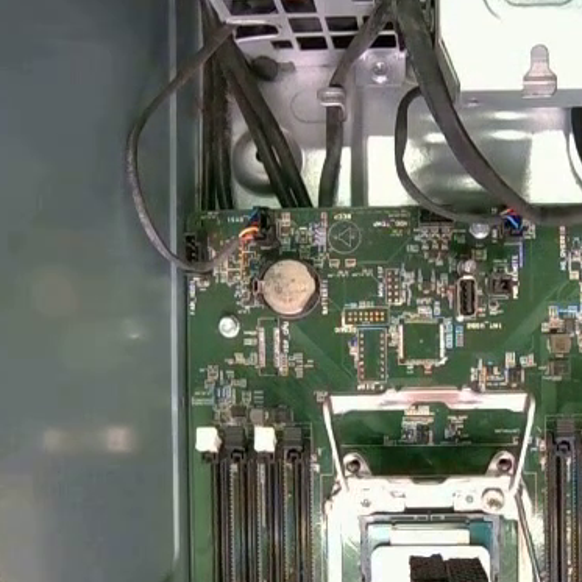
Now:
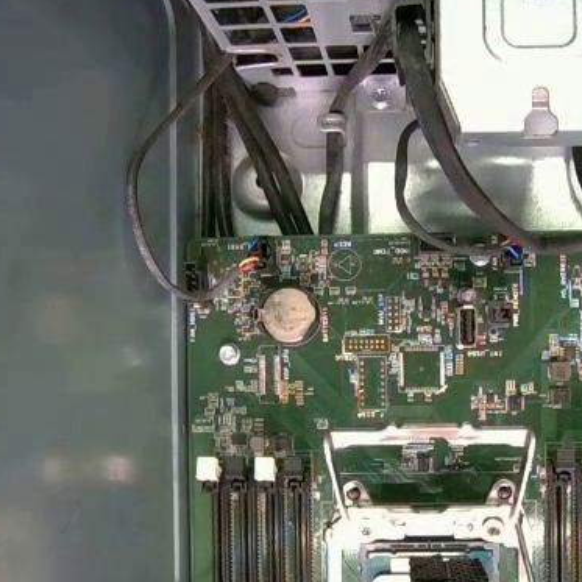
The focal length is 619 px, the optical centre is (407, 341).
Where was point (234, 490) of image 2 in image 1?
[234, 461]
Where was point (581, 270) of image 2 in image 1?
[580, 242]
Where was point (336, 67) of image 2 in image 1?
[335, 40]
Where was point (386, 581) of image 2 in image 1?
[385, 552]
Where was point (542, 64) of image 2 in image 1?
[541, 23]
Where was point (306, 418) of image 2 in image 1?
[306, 391]
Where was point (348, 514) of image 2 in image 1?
[348, 485]
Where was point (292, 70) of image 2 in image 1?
[292, 43]
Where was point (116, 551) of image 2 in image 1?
[115, 517]
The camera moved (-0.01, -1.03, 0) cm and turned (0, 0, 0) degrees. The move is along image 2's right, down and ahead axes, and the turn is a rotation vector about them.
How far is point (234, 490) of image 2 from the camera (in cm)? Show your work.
In image 1: (234, 461)
Lens distortion: small
Without the rotation = (234, 461) rotated by (0, 0, 0) degrees = (234, 461)
Disparity in y = 461 - 490 = -29 px
Pixels from centre = 461 - 341 = 120 px
Depth = (focal length * move down - pixels from centre * move ahead) / disparity = (619 * (-1.03) - 120 * 0) / (-29) = (-637.57 - 0) / (-29) = -637.57 / (-29) = 22.0 cm
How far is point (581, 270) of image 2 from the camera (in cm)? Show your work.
In image 1: (580, 242)
Lens distortion: small
Without the rotation = (580, 242) rotated by (0, 0, 0) degrees = (580, 242)
Disparity in y = 242 - 270 = -28 px
Pixels from centre = 242 - 341 = -99 px
Depth = (focal length * move down - pixels from centre * move ahead) / disparity = (619 * (-1.03) - (-99) * 0) / (-28) = (-637.57 - 0) / (-28) = -637.57 / (-28) = 22.8 cm
